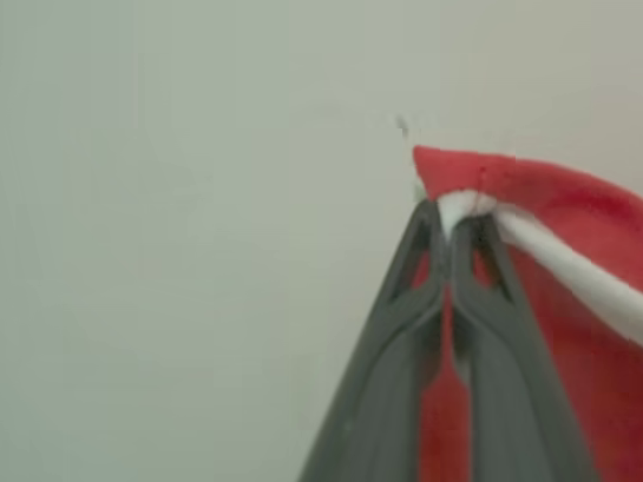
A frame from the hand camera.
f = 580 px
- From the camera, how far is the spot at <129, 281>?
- 243 millimetres.
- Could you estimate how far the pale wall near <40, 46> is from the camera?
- 216 millimetres.
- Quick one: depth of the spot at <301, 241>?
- 247 millimetres.
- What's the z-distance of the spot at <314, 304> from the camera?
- 255 millimetres.
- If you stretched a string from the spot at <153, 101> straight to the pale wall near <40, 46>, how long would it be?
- 41 millimetres.
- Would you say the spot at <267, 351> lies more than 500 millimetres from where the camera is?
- No.
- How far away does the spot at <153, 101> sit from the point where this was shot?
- 225 millimetres.
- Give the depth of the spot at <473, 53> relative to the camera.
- 233 millimetres.
